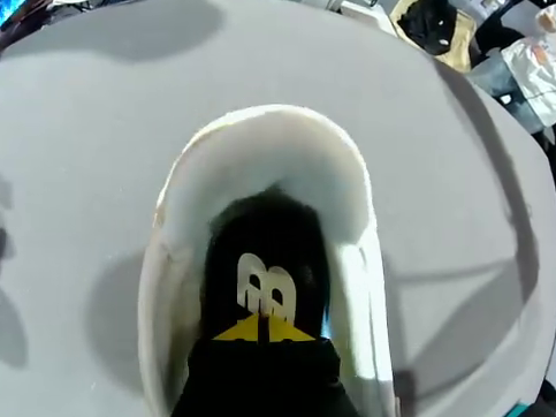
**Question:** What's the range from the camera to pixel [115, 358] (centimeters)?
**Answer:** roughly 11.4 centimeters

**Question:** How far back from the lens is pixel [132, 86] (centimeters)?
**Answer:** roughly 16.1 centimeters

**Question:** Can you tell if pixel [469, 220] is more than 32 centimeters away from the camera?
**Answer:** no

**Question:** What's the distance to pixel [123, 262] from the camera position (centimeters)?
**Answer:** roughly 13.2 centimeters

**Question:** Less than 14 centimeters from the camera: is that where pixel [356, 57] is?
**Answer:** no

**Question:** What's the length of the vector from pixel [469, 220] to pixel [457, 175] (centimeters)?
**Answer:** roughly 4.9 centimeters

